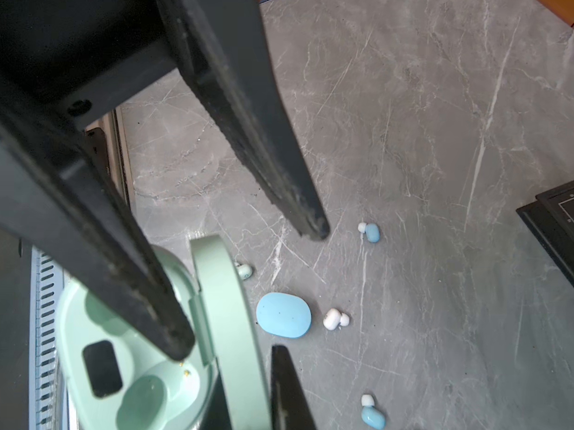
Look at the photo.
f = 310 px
> ok so the surface at (545,266) and the surface at (397,16), which one is further away from the camera in this shot
It would be the surface at (397,16).
> How far is the surface at (318,58) from where the picture was taken?
About 50.9 centimetres.
> Determine the distance from the surface at (397,16) to the surface at (104,420).
The distance is about 62.8 centimetres.
